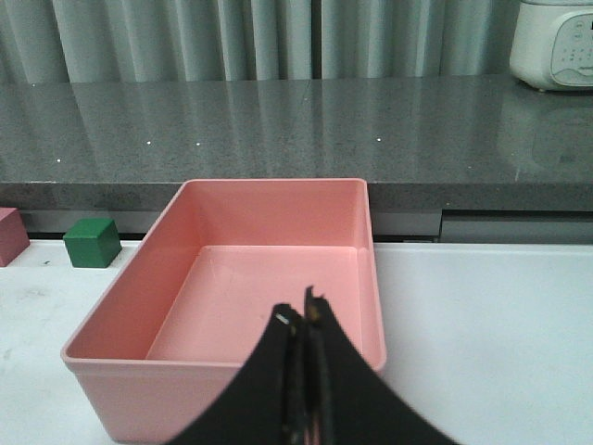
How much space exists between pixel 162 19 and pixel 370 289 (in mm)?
1007

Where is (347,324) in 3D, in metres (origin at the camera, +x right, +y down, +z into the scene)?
(0.059, 0.122, 0.496)

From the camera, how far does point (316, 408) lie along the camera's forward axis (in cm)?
8.4

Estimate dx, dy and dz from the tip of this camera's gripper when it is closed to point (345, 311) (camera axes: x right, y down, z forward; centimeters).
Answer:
(5.5, 8.0, 39.5)

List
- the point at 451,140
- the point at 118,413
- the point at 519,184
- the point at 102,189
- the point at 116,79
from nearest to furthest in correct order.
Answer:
the point at 118,413 → the point at 519,184 → the point at 102,189 → the point at 451,140 → the point at 116,79

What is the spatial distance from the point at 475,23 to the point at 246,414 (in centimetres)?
117.3

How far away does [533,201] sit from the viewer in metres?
0.588

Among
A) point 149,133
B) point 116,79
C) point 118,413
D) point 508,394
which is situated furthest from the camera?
point 116,79

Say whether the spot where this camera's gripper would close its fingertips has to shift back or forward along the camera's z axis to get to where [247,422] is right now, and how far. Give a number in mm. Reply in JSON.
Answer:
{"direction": "back", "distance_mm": 50}

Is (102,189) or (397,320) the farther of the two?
(102,189)

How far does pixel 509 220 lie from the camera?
0.617m

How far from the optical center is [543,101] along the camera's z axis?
0.880 m

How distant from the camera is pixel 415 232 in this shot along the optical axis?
2.109 feet

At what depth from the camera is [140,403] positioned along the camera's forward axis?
1.160ft

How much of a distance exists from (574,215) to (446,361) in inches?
12.18

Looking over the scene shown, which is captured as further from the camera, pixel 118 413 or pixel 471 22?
pixel 471 22

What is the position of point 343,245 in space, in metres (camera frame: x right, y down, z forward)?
(0.068, 0.046, 0.623)

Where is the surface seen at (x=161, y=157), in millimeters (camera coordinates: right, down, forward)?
(-202, -84, 702)

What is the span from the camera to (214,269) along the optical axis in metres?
0.592

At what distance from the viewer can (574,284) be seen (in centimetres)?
54.1

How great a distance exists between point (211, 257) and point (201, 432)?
56.3 centimetres

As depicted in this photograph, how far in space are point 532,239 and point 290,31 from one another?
749 mm

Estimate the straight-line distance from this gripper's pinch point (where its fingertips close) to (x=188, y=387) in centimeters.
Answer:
25.4

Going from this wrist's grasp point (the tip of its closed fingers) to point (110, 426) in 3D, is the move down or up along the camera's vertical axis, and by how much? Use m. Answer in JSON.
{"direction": "down", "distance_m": 0.144}

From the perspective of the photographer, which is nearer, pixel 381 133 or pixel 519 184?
pixel 519 184

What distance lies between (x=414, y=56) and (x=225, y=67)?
468 mm

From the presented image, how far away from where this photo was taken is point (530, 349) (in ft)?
1.500
